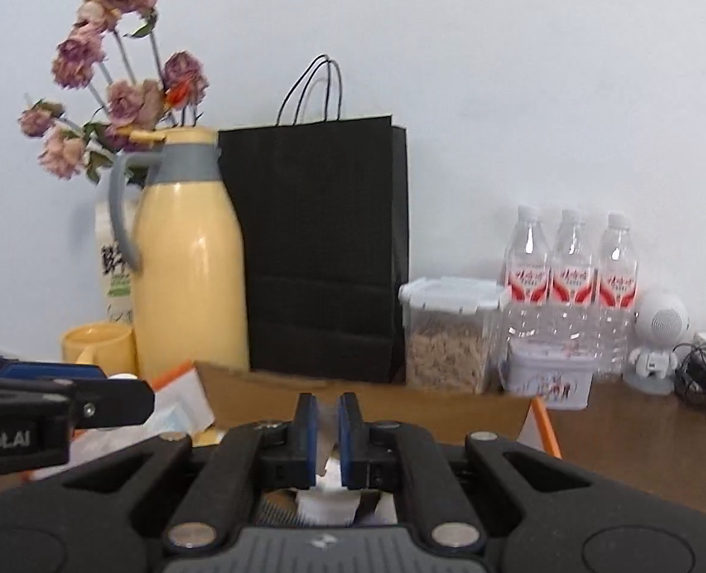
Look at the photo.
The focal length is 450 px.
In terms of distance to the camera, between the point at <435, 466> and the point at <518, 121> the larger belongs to the point at <518, 121>.
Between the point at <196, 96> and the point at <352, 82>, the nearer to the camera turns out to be the point at <196, 96>.
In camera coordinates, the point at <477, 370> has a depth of 491 millimetres.
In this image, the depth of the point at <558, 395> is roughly 471 millimetres.
